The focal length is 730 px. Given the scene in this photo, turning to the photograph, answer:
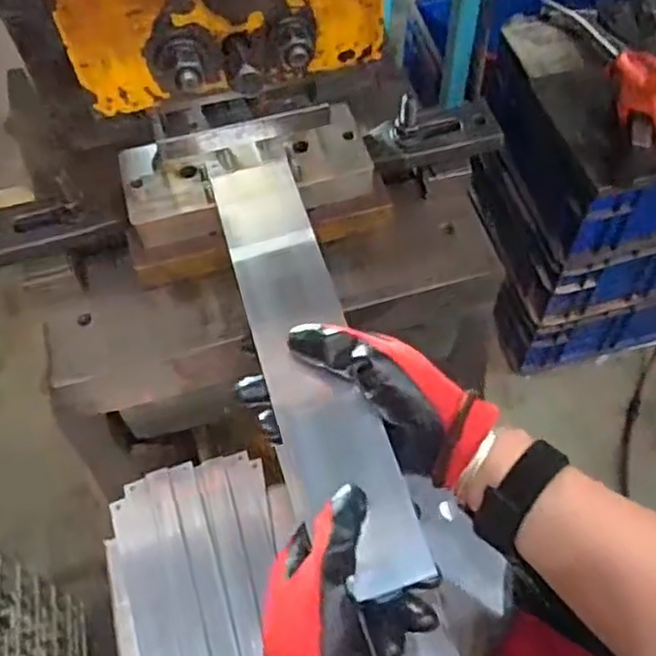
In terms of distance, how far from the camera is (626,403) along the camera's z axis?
1.255m

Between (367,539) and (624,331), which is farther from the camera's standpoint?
(624,331)

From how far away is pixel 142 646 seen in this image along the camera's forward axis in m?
0.587

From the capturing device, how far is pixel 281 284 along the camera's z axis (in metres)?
0.508

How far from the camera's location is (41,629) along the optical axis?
2.799 ft

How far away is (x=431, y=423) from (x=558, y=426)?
90.0cm

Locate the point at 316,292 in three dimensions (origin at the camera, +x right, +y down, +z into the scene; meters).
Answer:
(-0.008, -0.025, 0.503)

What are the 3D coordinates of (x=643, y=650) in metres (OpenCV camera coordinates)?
(0.159, 0.163, 0.367)

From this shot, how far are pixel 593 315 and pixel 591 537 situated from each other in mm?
844

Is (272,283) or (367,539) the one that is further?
(272,283)

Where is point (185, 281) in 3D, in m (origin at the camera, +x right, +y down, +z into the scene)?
(-0.113, -0.037, 0.583)

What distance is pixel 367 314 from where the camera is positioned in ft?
2.082

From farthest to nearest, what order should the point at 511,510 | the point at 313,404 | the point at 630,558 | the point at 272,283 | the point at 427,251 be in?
the point at 427,251
the point at 272,283
the point at 313,404
the point at 511,510
the point at 630,558

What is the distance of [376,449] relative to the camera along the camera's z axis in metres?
0.442

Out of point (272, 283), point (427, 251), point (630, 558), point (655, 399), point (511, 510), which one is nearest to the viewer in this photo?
point (630, 558)

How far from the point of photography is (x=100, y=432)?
29.40 inches

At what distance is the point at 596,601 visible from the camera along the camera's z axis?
38.3 cm

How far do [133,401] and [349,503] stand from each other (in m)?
0.332

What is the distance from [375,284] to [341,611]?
0.305 metres

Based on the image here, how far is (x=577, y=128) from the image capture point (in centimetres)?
86.2

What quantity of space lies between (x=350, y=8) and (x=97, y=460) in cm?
53.5

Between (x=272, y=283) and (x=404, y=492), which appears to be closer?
(x=404, y=492)

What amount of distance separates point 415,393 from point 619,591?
0.492 feet
